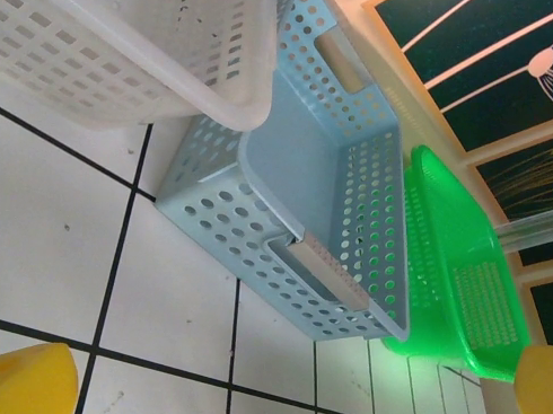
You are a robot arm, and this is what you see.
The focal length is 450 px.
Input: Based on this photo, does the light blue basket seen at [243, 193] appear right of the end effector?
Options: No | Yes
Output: No
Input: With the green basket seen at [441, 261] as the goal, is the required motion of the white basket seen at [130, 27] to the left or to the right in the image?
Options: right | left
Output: right
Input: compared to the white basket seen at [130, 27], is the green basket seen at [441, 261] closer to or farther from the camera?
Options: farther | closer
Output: farther
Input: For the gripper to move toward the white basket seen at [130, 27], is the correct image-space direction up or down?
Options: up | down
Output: up
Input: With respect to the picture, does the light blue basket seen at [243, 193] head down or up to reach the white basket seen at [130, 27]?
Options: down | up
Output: up
